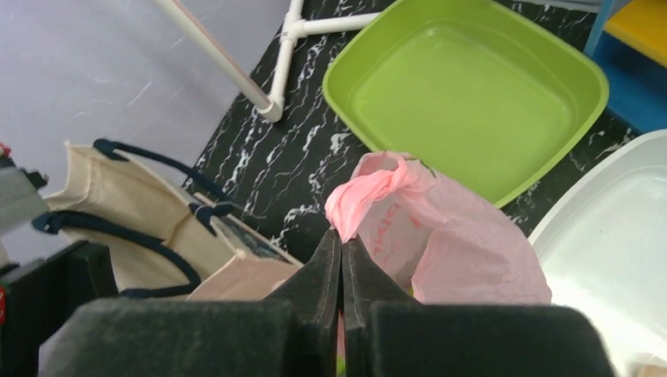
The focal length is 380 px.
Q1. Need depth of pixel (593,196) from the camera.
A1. about 18.5in

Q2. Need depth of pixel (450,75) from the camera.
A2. about 24.2in

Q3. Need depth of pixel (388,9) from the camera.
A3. about 23.8in

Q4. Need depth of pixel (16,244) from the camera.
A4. about 23.0in

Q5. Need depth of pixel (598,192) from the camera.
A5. about 18.3in

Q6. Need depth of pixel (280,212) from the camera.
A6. about 25.5in

